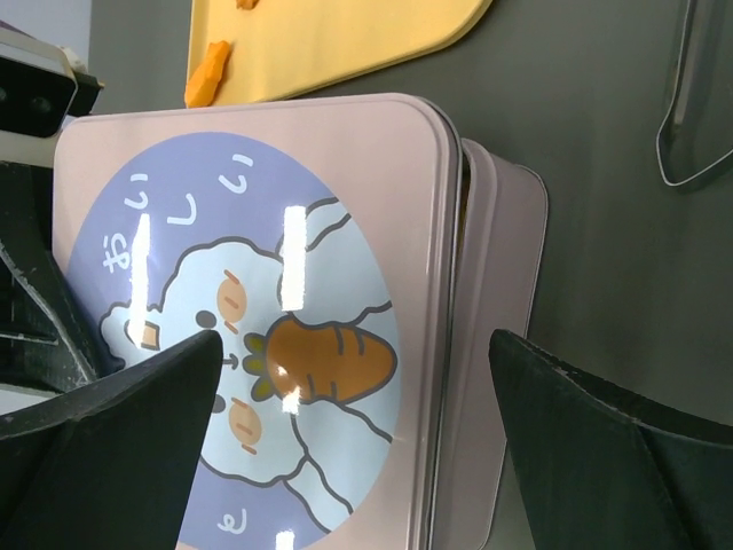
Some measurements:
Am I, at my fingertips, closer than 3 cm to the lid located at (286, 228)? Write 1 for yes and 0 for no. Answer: 0
